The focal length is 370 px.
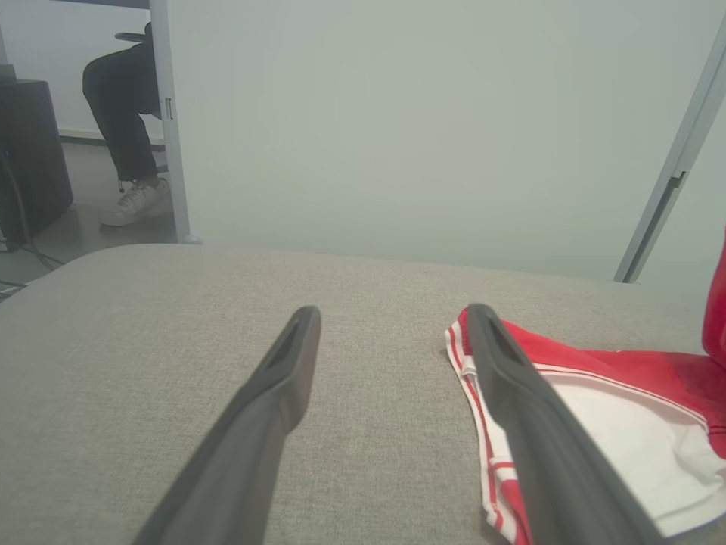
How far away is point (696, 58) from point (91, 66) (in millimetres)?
1733

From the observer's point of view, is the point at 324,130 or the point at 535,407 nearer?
the point at 535,407

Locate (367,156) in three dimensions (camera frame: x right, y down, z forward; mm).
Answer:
(13, -227, 737)

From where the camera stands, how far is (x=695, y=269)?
2.643 feet

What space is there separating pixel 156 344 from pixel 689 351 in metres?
0.494

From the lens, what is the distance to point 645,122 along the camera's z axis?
2.215 ft

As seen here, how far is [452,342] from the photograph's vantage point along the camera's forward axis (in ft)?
0.985

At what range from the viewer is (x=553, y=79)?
65.5 cm

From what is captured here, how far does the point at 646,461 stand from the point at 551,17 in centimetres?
70.9

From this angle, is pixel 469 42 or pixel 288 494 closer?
pixel 288 494

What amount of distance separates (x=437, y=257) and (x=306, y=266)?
1.458 feet

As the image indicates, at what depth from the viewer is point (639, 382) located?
0.273 metres

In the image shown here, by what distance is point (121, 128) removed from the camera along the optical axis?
148.6 centimetres

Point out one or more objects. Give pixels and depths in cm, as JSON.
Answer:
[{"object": "garment", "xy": [634, 423], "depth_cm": 24.0}]

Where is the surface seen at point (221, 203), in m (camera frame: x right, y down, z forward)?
(-0.286, -0.141, 0.796)

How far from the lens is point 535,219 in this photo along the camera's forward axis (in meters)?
0.773

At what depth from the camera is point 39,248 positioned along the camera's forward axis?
4.436ft

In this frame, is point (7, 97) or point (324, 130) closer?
point (324, 130)
